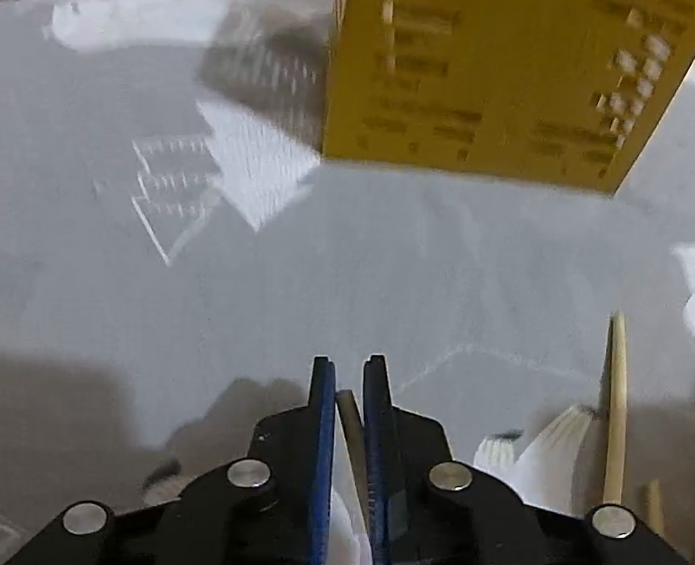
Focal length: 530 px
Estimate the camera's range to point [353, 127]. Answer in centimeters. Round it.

Looks like 21cm.

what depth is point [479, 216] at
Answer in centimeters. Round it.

22cm from the camera.

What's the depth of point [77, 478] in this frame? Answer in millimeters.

I'd say 134mm.

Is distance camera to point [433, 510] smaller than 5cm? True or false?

false

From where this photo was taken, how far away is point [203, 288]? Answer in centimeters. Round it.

18cm or so.

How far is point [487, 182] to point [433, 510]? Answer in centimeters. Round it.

roughly 18cm

